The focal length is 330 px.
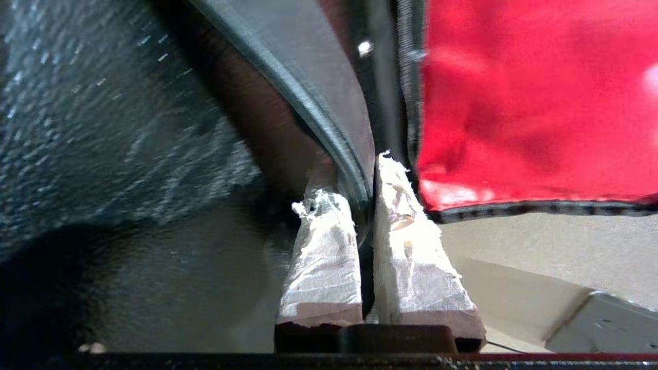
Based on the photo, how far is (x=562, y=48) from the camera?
0.569 feet

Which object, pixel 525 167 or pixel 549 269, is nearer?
pixel 525 167

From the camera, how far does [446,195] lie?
0.795ft

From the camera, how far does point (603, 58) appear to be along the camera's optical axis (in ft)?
0.562

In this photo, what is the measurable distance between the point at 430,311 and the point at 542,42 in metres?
0.171

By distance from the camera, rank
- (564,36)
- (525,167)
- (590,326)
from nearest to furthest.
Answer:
(564,36) < (525,167) < (590,326)

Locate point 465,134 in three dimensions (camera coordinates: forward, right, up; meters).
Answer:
(0.217, 0.089, 0.034)

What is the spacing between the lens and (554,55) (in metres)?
0.176

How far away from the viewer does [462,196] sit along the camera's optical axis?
0.786 ft

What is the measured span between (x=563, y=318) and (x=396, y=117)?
39.2 centimetres

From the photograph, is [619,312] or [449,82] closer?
[449,82]

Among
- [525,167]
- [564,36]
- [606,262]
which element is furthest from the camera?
[606,262]

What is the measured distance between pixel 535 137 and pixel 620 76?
49 millimetres

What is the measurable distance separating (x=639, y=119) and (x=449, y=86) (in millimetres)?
107

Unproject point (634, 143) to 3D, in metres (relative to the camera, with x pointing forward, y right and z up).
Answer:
(0.195, 0.180, 0.026)

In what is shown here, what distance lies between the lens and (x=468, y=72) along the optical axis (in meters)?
0.193

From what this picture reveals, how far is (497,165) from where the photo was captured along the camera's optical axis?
0.223 metres

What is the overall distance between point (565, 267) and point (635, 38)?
267 mm

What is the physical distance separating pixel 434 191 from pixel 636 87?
12.5 cm

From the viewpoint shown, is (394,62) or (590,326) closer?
(394,62)

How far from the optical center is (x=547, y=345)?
0.483 metres

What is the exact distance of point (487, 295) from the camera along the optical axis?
0.455m

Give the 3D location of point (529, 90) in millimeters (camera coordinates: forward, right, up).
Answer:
(189, 114, 56)
